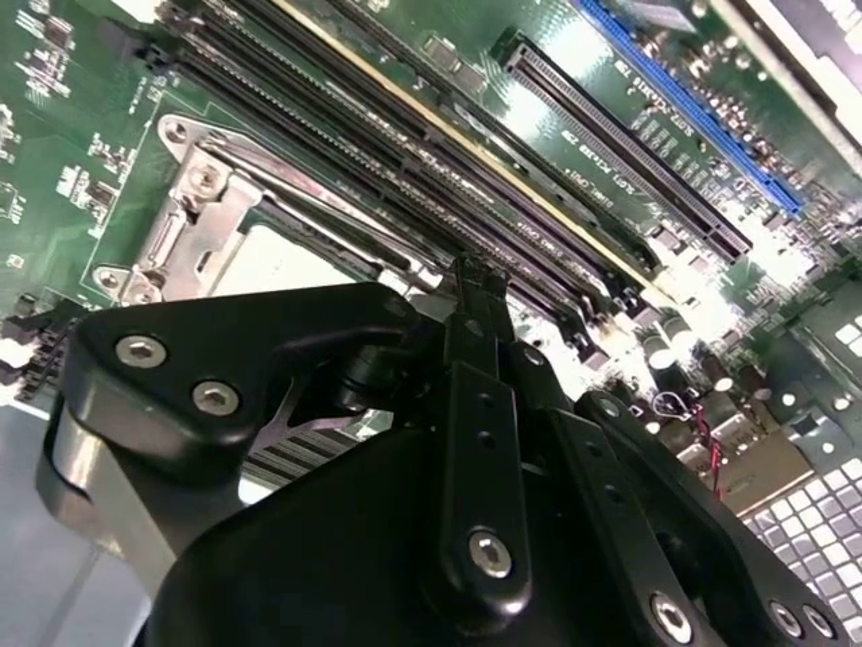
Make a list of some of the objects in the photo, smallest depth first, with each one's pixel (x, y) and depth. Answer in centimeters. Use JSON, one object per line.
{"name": "black memory slot", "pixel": [280, 26], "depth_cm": 12.5}
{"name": "black expansion slot", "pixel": [253, 54], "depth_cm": 12.7}
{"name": "black memory slot", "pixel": [248, 54], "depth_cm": 12.8}
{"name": "black memory slot", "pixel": [210, 73], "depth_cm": 12.9}
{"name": "black expansion slot", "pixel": [591, 123], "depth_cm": 13.3}
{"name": "green motherboard", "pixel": [632, 167], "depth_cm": 13.9}
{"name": "black expansion slot", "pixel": [556, 186], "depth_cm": 15.0}
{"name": "cylindrical capacitor", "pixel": [679, 333], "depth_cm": 17.1}
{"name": "red wire", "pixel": [706, 437], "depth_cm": 17.4}
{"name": "cylindrical capacitor", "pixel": [656, 349], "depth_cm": 17.6}
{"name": "cylindrical capacitor", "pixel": [714, 370], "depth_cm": 18.2}
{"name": "cylindrical capacitor", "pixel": [752, 382], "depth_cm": 18.5}
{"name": "cylindrical capacitor", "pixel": [641, 409], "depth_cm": 18.8}

